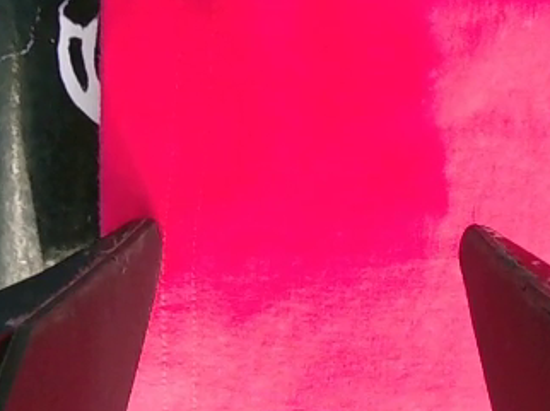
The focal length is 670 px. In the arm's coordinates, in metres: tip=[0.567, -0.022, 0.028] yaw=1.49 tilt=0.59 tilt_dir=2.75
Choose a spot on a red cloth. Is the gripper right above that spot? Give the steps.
Red cloth: pixel (315, 130)
Where the gripper would land: (299, 219)
Gap right in the image ~ 0.003 m
Gap up in the image ~ 0.022 m
Image right, in the arm's axes = (cos(yaw), sin(yaw)) = (cos(1.49), sin(1.49)) = (0.081, 0.997)
Image up, in the arm's axes = (-sin(yaw), cos(yaw)) = (-0.997, 0.081)
Move = gap right * image right + gap up * image up = 0.003 * (0.081, 0.997) + 0.022 * (-0.997, 0.081) = (-0.022, 0.005) m
Goal = tip + move = (0.567, -0.022) + (-0.022, 0.005) = (0.545, -0.017) m
Length of the move = sqrt((-0.022)**2 + 0.005**2) = 0.023 m
Lined up (within 0.02 m)? 0.023 >= 0.02, so no
